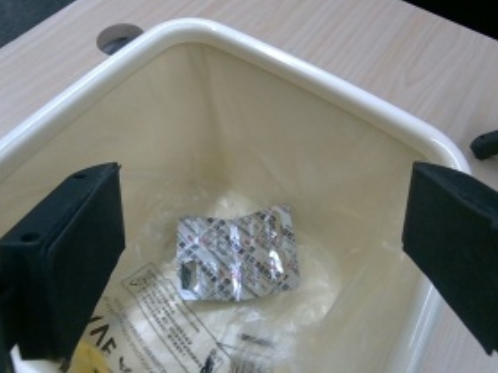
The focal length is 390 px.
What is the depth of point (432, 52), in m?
0.41
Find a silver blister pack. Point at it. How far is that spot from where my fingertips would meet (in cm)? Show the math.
Where the fingertips would meet: at (270, 181), depth ≈ 11.2 cm
Silver blister pack: at (238, 254), depth ≈ 25.8 cm
Ahead = object depth - fingertip depth = 25.8 - 11.2 = 14.6 cm
Right of the fingertips ≈ -0.8 cm
Down from the fingertips ≈ 5.7 cm
Straight-line distance = √(ahead² + right² + down²) = √(14.6² + (-0.8)² + 5.7²) = 15.7 cm
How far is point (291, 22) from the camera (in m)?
0.42
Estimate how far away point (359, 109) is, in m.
0.17
